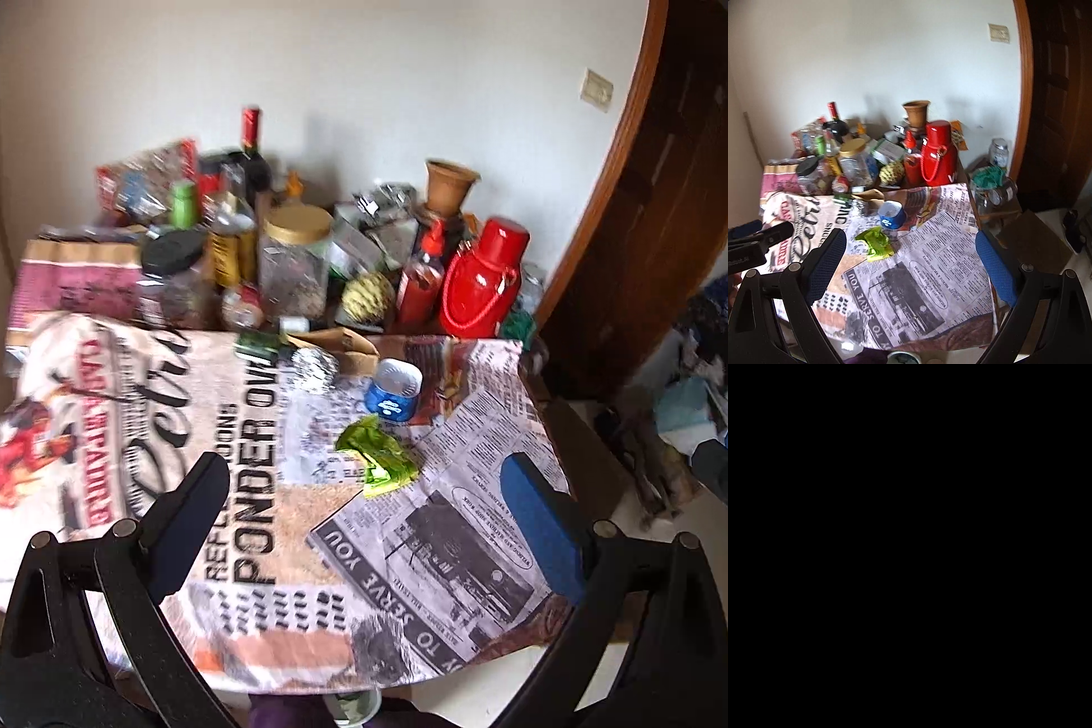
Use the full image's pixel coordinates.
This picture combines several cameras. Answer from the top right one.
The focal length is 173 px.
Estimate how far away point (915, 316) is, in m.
0.257
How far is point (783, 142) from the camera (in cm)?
76.9
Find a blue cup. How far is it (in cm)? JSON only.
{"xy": [891, 214], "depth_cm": 41.7}
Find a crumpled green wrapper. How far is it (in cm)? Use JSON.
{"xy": [876, 242], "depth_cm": 38.6}
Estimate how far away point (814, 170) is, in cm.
48.5
